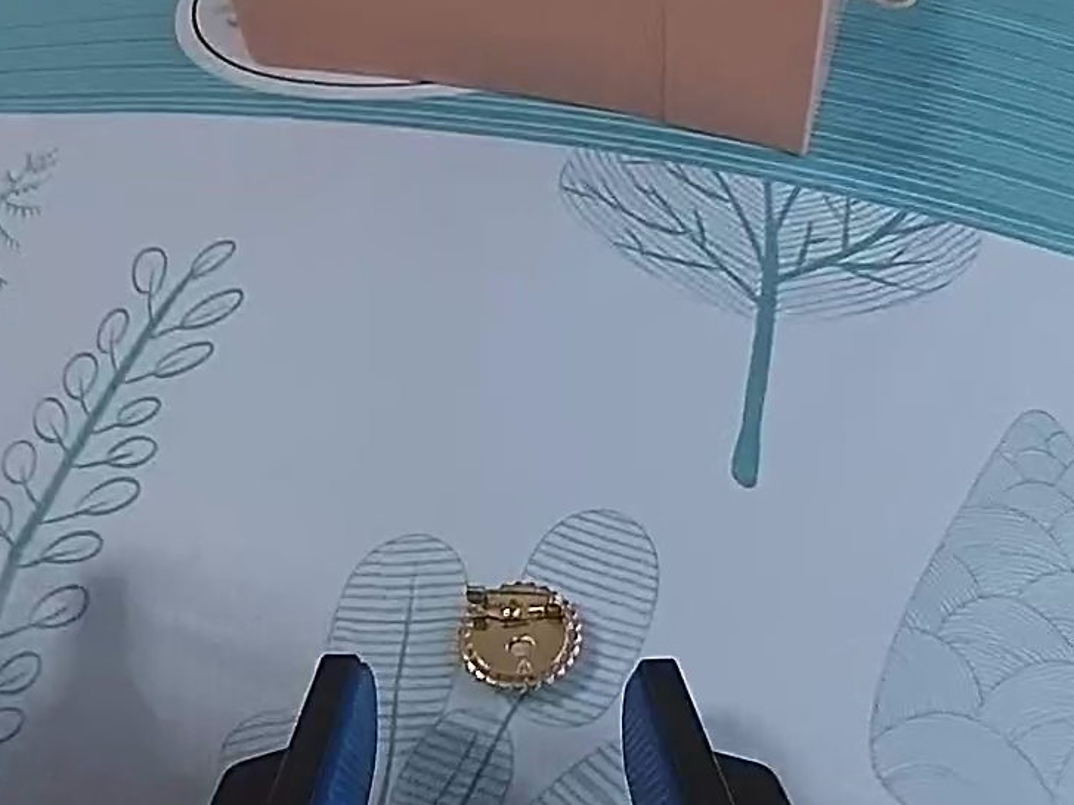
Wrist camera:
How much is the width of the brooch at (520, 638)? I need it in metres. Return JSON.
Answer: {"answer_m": 0.019}
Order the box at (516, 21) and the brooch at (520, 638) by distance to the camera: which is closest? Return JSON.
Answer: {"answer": "brooch"}
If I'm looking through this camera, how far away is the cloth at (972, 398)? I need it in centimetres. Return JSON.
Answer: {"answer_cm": 16.1}
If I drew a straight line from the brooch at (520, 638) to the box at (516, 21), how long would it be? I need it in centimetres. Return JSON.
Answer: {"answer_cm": 15.2}
